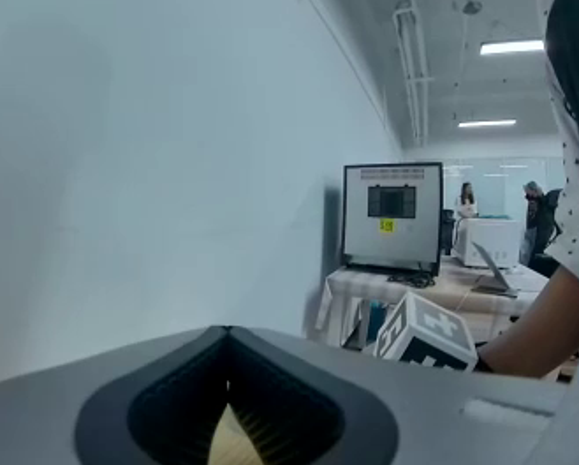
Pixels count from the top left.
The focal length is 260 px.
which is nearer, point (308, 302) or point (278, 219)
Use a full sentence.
The nearer to the camera, of point (308, 302) and point (278, 219), is point (278, 219).

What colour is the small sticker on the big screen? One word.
Yellow

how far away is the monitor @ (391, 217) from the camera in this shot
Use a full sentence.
The distance between the lens and the monitor @ (391, 217) is 116.4 centimeters.

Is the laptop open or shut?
Open

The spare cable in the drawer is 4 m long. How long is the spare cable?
The spare cable is 4 m long.

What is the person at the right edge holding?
A white cube with black markings

